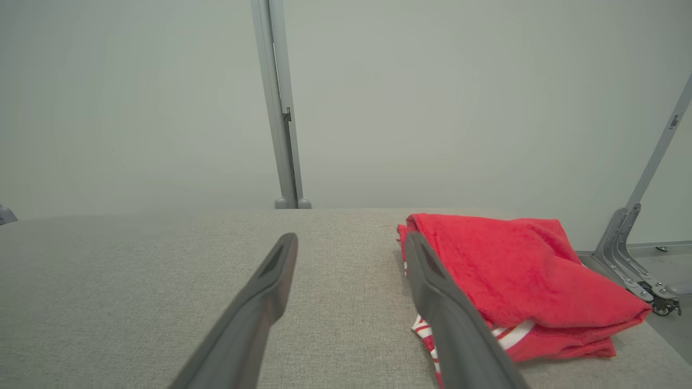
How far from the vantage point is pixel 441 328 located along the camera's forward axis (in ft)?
0.24

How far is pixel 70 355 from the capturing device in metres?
0.23

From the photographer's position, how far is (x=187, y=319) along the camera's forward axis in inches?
10.46

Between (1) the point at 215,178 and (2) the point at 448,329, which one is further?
(1) the point at 215,178

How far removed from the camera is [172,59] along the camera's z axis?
653mm

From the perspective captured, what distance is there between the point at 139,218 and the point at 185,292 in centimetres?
28.8

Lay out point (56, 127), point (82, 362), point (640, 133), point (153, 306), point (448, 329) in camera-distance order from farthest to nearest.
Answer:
point (56, 127)
point (640, 133)
point (153, 306)
point (82, 362)
point (448, 329)

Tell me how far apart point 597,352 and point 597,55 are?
2.364 feet

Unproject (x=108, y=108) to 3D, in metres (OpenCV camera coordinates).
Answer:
(-0.647, -0.298, 0.710)

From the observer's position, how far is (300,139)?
735 millimetres

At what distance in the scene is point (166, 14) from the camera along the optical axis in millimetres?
608

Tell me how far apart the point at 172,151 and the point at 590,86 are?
1.12m

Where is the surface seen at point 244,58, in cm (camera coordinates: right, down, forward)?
(-24.6, -39.0, 65.1)

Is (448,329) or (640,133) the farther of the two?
(640,133)

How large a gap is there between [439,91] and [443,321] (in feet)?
2.32

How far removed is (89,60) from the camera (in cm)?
65.4

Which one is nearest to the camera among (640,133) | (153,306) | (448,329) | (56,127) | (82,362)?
(448,329)

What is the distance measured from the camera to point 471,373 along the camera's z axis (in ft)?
0.20

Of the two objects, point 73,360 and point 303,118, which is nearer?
point 73,360

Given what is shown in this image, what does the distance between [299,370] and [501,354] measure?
0.20 m

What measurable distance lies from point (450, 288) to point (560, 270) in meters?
0.23

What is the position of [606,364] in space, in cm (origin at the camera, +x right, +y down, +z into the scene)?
(23.7, 13.4, 22.6)

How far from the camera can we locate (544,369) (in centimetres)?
22.1
